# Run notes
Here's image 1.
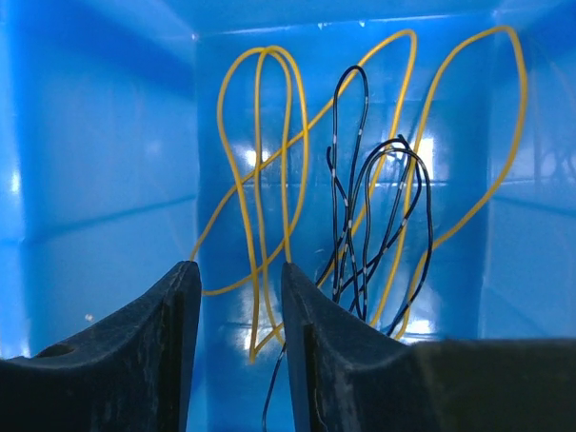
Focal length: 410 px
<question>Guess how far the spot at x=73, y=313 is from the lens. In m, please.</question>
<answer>The depth is 0.102m.</answer>
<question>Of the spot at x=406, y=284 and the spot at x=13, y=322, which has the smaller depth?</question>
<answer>It's the spot at x=13, y=322.</answer>
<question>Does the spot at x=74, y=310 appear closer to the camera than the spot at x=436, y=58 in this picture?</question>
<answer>Yes</answer>
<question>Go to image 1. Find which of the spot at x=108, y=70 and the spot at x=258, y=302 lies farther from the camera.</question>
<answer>The spot at x=258, y=302, by depth.</answer>
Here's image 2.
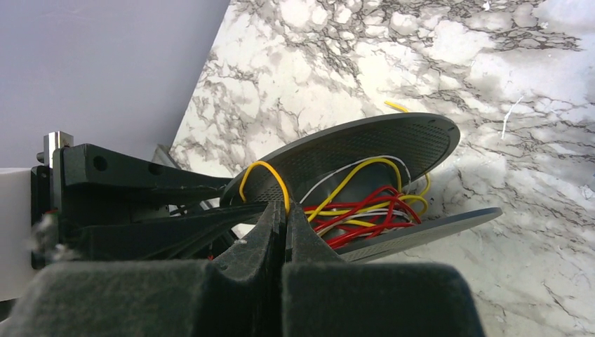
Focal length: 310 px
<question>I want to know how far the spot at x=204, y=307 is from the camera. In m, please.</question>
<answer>0.034m.</answer>
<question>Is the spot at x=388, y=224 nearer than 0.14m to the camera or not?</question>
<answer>No</answer>
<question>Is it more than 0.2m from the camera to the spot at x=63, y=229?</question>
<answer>No</answer>
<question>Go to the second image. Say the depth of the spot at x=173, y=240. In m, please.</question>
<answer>Estimated at 0.174m.</answer>
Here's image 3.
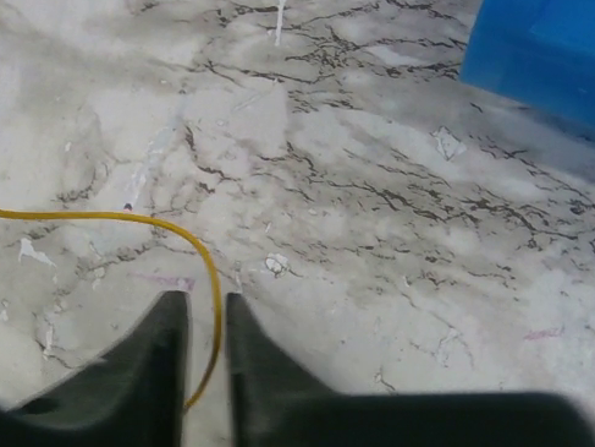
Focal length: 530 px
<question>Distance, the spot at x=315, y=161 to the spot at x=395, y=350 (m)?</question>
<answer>~0.068m</answer>
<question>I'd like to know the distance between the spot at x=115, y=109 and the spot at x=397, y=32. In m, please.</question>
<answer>They're about 0.110m apart.</answer>
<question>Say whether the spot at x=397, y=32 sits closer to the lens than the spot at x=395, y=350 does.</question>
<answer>No</answer>
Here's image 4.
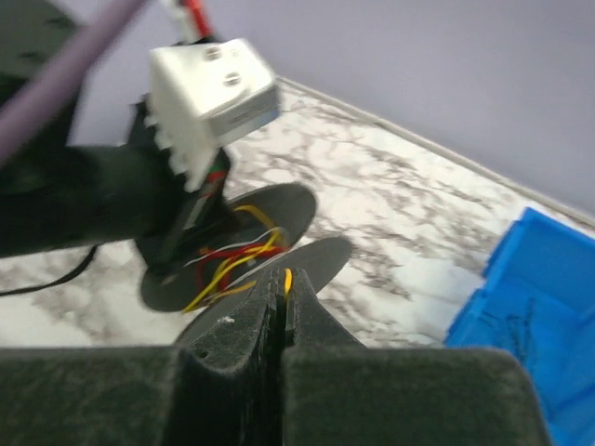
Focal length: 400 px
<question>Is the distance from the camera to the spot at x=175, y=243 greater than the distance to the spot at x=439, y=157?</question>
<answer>No</answer>
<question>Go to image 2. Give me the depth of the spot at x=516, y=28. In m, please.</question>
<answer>Roughly 0.276m.</answer>
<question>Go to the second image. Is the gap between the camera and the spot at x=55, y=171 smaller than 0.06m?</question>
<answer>No</answer>
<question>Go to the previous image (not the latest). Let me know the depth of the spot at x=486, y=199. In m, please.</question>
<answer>I'd say 0.177m.</answer>
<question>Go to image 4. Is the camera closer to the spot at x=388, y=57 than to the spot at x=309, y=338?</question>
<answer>No</answer>
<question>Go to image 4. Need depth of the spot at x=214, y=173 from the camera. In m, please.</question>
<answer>The spot at x=214, y=173 sits about 0.218m away.</answer>
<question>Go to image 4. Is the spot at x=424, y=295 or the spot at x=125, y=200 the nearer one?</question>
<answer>I'd say the spot at x=125, y=200.</answer>
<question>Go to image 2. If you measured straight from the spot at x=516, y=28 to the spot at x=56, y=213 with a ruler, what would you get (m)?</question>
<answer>Around 0.373m, point to point.</answer>
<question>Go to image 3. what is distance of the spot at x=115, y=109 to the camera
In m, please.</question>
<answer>I'd say 0.206m.</answer>
